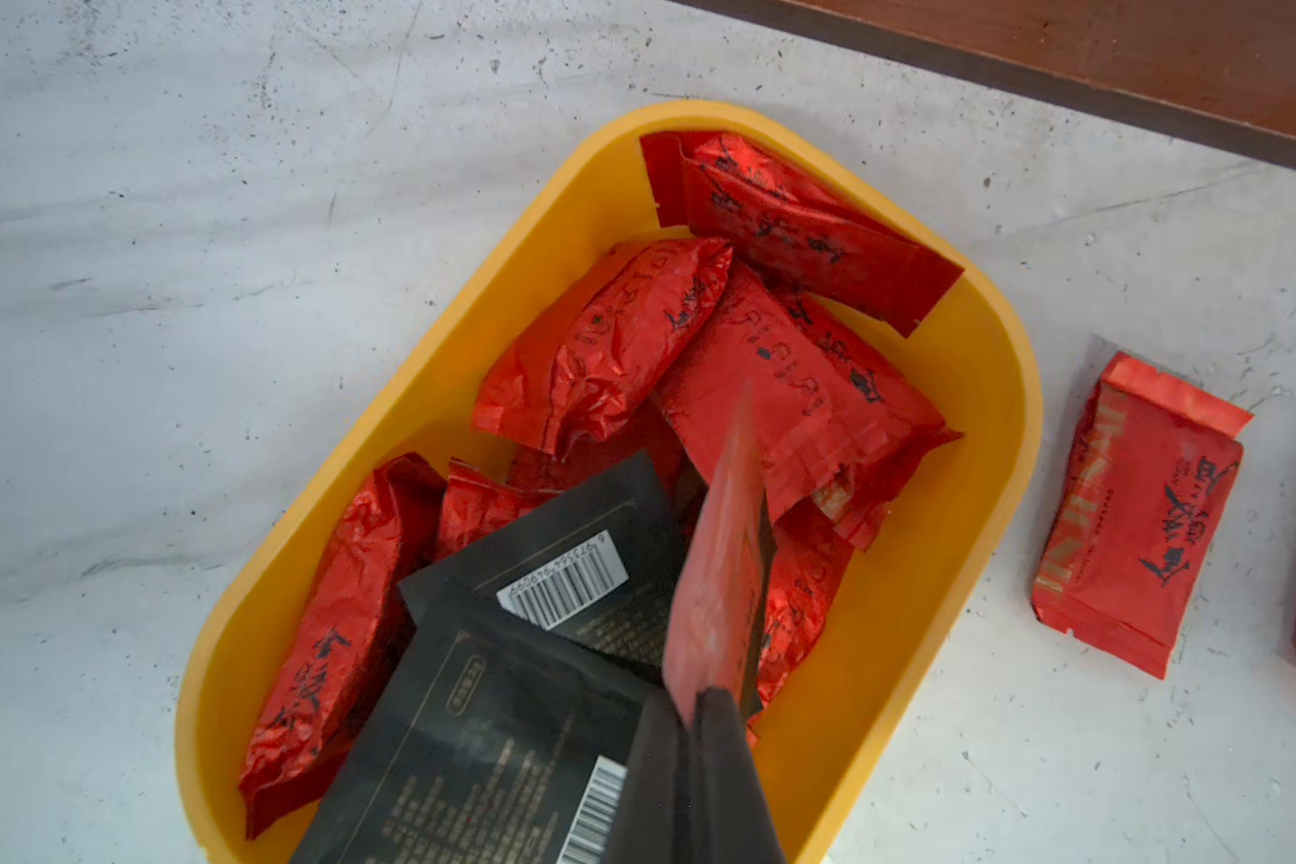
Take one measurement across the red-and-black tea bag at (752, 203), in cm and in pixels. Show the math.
Real size ≈ 10.5 cm
Opposite edges: (644, 154), (945, 292)
Size in pixels = √((945 - 644)² + (292 - 154)²) = 331 px
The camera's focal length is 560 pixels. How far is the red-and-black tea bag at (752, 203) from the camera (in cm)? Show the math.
Depth = focal length × real size / size in pixels = 560 × 10.5 / 331 = 17.8 cm
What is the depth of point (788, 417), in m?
0.173
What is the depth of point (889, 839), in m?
0.205
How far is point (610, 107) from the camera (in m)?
0.247
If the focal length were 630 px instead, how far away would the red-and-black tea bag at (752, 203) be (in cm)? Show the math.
Depth = focal length × real size / size in pixels = 630 × 10.5 / 331 = 20.0 cm
